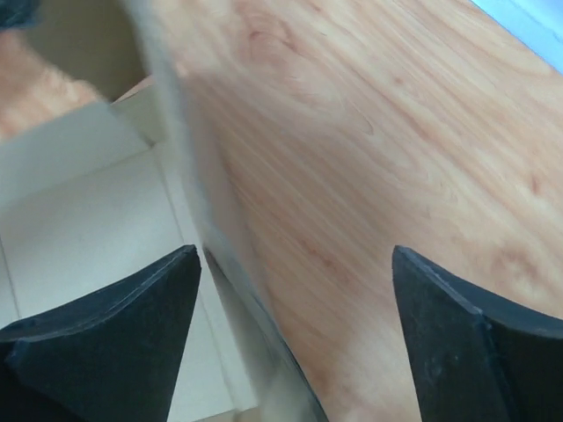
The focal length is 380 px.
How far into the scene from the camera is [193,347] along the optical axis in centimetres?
34.9

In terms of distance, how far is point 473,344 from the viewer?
77 millimetres

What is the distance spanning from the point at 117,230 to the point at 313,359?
22.0cm

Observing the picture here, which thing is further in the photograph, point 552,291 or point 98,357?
point 552,291

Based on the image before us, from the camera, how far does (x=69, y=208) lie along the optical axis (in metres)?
0.38

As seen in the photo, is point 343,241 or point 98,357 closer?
point 98,357

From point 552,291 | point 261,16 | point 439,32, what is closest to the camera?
point 552,291

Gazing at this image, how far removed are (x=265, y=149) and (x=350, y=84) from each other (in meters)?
0.10

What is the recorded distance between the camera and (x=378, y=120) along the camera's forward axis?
0.34 metres

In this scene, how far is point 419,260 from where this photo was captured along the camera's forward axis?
11.9 cm

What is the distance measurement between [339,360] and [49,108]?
0.38 metres

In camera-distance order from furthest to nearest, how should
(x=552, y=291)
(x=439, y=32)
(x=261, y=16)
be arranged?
(x=261, y=16) > (x=439, y=32) > (x=552, y=291)

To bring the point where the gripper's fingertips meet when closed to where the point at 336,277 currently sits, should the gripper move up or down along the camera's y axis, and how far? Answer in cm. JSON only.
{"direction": "down", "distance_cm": 4.2}

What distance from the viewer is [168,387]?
0.378ft

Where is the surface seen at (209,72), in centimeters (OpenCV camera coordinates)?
(-6.9, -13.4, 36.6)

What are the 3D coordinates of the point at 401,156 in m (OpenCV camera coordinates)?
(0.107, -0.049, 0.332)

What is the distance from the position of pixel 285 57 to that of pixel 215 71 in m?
0.07

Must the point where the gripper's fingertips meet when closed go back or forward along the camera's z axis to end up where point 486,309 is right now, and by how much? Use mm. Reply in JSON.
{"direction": "back", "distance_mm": 68}

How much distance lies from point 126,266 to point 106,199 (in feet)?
0.23

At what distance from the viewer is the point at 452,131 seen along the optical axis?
32.6 centimetres

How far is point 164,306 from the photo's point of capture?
0.11 metres

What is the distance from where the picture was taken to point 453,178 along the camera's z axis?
0.32m

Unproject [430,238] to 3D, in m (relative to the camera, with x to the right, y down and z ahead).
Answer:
(0.130, 0.024, 0.323)

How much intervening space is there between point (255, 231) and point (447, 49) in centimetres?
23.9

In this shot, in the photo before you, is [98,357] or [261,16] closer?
[98,357]

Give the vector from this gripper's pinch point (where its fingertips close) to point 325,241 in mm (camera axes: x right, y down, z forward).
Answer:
(40, 10, 188)

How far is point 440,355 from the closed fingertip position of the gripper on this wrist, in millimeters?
71
